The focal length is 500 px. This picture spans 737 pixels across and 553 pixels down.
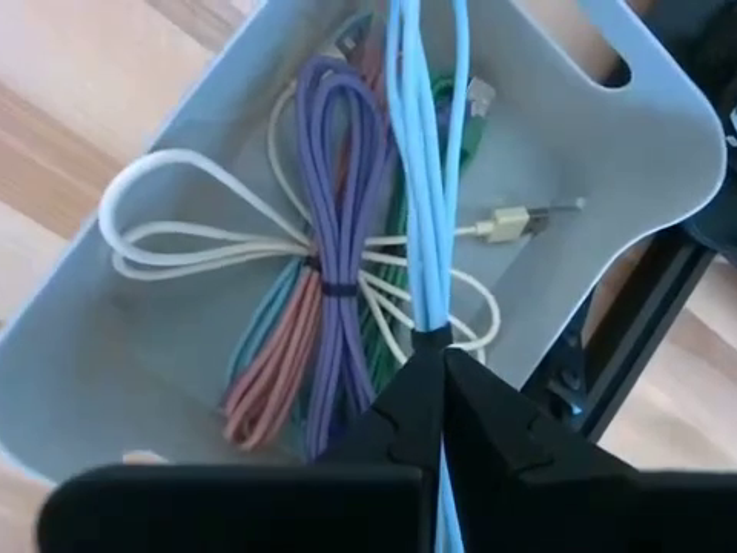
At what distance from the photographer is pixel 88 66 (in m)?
0.19

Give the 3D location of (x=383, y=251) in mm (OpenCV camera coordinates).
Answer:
(6, -10, 209)

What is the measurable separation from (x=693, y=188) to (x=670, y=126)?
0.02 m

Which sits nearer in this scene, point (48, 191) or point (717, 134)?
point (717, 134)

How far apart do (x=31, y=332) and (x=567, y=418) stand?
16.8 centimetres

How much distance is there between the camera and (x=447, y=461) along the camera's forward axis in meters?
0.09

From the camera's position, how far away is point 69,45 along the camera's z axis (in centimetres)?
18.9

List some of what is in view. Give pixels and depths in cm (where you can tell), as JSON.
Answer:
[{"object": "grey bin", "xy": [576, 92], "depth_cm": 18.4}, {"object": "bare plug", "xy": [519, 226], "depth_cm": 22.5}, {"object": "light blue USB cable", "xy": [421, 169]}]

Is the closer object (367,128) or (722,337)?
(367,128)

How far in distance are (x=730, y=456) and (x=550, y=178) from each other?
0.21 m

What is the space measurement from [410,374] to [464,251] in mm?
144

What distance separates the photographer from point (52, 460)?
13.5 centimetres

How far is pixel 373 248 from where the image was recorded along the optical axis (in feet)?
0.69

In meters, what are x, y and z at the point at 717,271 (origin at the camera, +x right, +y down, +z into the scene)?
(0.187, -0.003, 0.259)

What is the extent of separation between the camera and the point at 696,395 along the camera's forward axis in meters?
0.27

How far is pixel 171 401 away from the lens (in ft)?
0.66

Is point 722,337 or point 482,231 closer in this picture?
point 482,231

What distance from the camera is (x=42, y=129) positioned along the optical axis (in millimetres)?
192
